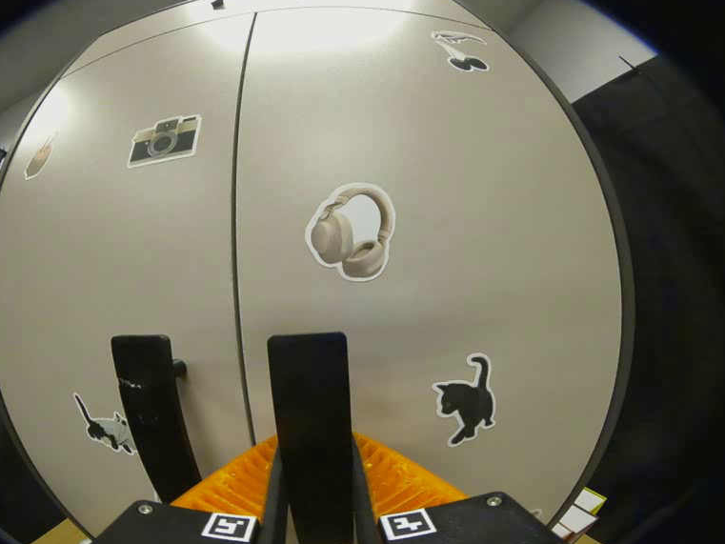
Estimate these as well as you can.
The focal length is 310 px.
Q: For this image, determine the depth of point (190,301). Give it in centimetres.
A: 13.5 cm, roughly.
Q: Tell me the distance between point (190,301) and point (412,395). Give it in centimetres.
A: I'd say 12.7 cm.
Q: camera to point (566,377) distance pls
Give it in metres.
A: Close to 0.156 m.
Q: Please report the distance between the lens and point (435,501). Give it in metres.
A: 0.070 m from the camera.
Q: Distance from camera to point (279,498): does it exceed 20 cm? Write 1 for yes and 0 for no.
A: 0
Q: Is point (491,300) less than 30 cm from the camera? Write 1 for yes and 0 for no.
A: 1
